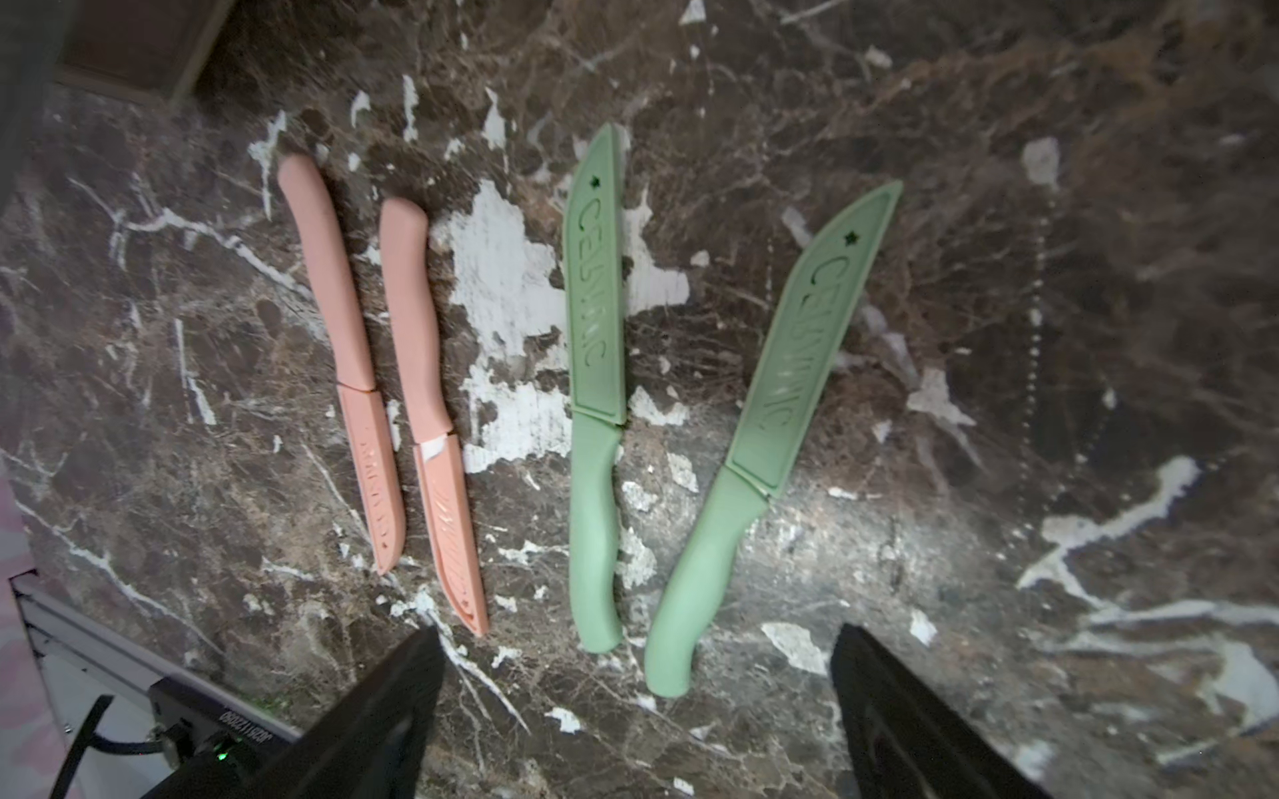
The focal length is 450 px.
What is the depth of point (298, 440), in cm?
22.4
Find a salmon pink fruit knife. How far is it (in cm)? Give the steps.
Position in the image: (415, 331)
Edges: (397, 198), (461, 617)
Apparent span = √((461 - 397)² + (617 - 198)²) = 424 px
True span ≈ 16.4 cm
Depth = focal length × true span / apparent span = 450 × 16.4 / 424 = 17.4 cm
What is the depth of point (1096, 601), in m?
0.121
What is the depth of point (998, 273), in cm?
11.4
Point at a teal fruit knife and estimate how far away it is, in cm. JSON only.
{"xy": [833, 267], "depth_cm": 12.2}
